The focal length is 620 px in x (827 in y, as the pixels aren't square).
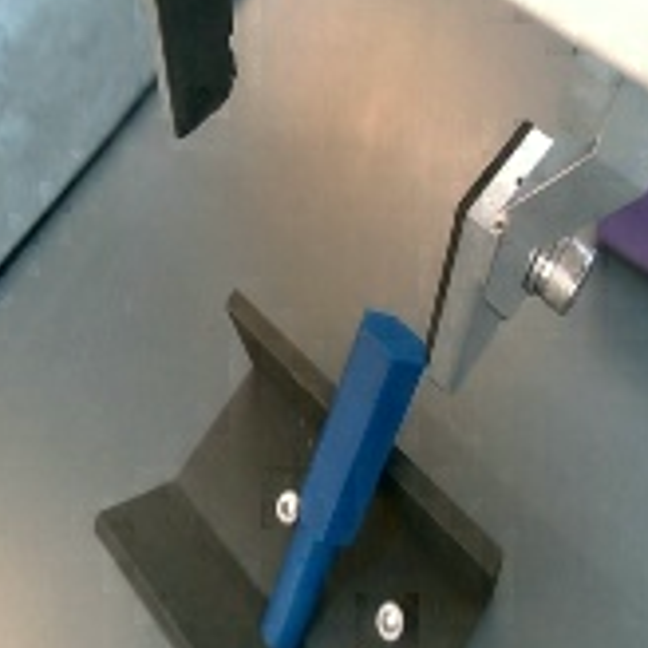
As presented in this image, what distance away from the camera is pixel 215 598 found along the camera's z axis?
0.735 ft

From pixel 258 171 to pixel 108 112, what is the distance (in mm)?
94

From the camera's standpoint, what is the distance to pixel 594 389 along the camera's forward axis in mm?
251

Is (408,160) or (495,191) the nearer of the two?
(495,191)

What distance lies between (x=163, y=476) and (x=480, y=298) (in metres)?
0.195

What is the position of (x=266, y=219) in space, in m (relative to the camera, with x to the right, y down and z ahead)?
(-0.029, -0.039, 0.309)

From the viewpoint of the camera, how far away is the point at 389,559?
0.234 m

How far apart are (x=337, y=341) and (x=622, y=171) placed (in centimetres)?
19.5

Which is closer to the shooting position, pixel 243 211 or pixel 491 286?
pixel 491 286

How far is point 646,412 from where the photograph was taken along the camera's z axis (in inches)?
9.64

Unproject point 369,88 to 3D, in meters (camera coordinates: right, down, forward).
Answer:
(0.023, -0.093, 0.328)

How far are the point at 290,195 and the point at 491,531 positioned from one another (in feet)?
0.505

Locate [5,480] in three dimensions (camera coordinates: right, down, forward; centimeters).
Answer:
(-15.1, 5.6, 28.2)

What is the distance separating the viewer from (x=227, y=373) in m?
0.282

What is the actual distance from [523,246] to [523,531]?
15.7 centimetres

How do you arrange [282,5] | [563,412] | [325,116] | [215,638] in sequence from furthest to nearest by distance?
[282,5], [325,116], [563,412], [215,638]

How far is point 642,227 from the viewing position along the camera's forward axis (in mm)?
249

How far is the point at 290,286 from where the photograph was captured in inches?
11.54

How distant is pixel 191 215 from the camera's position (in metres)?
0.319

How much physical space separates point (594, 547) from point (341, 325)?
12.0 cm

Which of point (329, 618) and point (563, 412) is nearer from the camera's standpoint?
point (329, 618)

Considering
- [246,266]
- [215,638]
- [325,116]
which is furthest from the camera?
[325,116]

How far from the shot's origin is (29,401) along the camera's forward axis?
0.295 metres
